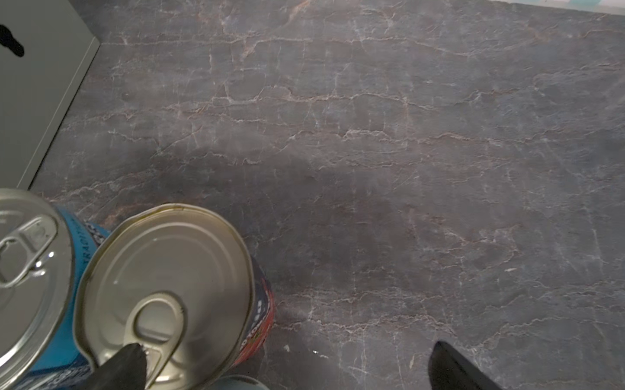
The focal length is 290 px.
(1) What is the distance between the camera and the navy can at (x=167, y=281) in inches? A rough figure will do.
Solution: 5 inches
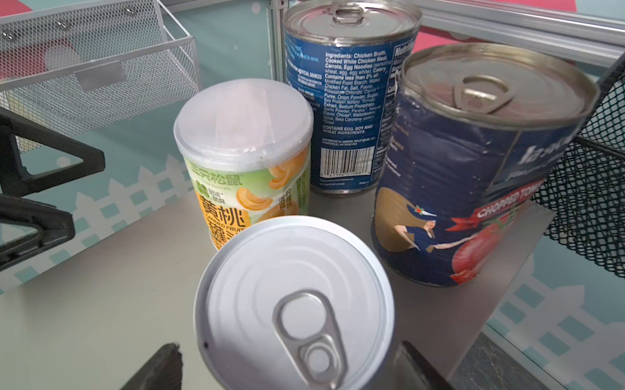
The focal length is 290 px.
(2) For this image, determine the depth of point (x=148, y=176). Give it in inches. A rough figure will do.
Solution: 24 inches
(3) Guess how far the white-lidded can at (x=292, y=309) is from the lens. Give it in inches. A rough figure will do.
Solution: 4 inches
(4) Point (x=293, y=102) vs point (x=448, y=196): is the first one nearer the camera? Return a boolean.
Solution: False
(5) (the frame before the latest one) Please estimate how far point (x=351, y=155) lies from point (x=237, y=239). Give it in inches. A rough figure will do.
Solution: 6 inches
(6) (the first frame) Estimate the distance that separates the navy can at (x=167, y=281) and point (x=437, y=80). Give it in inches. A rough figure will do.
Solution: 11 inches
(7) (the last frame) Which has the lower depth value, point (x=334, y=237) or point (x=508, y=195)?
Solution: Point (x=334, y=237)
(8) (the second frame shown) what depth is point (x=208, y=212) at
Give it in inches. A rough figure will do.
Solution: 7 inches
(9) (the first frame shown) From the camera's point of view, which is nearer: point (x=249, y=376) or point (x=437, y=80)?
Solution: Point (x=249, y=376)
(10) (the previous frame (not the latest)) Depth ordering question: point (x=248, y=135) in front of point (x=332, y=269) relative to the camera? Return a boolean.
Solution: False
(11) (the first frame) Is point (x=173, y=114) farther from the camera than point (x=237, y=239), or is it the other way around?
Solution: Point (x=173, y=114)
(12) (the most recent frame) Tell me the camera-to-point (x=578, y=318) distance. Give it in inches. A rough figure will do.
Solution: 17 inches
